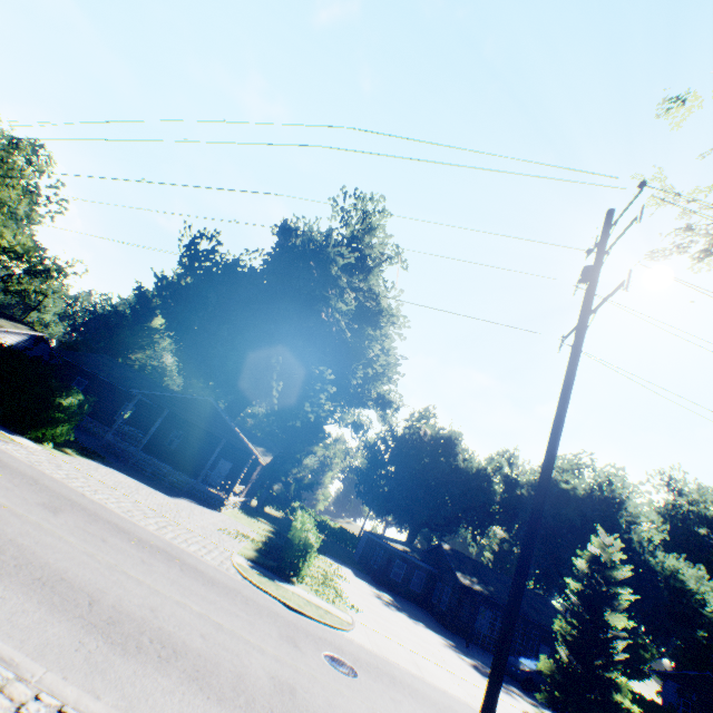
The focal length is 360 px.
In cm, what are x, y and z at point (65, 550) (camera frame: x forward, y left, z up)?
(852, 696, -464)

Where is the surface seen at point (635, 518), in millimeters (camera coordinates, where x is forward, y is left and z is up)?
(35906, -28108, -16326)

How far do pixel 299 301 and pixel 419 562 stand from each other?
2661 cm

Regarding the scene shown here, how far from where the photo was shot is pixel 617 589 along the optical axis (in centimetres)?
1702

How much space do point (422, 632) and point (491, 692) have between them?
68.8ft

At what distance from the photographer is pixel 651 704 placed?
96.7 feet

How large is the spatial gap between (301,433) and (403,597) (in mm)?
18541

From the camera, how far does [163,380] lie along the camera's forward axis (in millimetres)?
66812

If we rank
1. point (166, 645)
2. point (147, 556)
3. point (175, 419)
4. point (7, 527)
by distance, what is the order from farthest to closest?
1. point (175, 419)
2. point (147, 556)
3. point (7, 527)
4. point (166, 645)

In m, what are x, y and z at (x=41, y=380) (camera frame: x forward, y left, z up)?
(18.17, 16.04, -1.22)

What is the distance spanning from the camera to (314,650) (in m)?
10.5

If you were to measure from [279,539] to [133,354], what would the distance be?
34.5 meters

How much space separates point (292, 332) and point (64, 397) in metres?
19.4

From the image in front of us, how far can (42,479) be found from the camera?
12617mm

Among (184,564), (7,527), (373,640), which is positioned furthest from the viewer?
(373,640)

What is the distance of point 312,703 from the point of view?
25.1 ft

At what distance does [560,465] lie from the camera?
43250 millimetres

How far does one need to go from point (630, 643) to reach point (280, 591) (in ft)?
223

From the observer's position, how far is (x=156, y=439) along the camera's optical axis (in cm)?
3114

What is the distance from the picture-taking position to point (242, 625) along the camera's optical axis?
956 centimetres

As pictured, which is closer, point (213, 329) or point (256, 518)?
point (256, 518)

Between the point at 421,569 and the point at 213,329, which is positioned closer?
the point at 421,569
